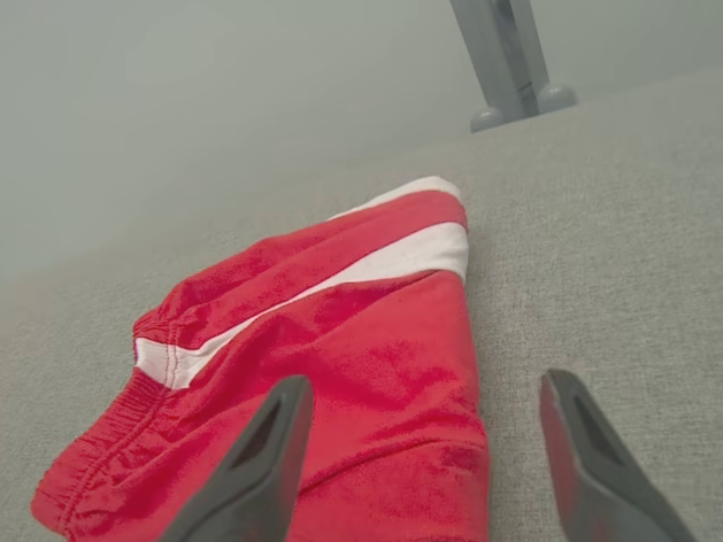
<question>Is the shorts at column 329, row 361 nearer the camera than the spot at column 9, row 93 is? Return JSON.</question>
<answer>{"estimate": true}</answer>
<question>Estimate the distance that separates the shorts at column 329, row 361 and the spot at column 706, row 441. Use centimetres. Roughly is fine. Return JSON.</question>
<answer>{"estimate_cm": 12}</answer>
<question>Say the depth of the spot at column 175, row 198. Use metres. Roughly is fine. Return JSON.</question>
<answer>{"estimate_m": 0.83}</answer>
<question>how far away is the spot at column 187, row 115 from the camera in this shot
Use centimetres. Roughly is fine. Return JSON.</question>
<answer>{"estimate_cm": 73}</answer>
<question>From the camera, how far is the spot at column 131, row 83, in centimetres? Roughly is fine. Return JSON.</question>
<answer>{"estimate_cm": 72}</answer>
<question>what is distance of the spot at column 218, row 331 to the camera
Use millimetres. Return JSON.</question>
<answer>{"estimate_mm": 251}</answer>
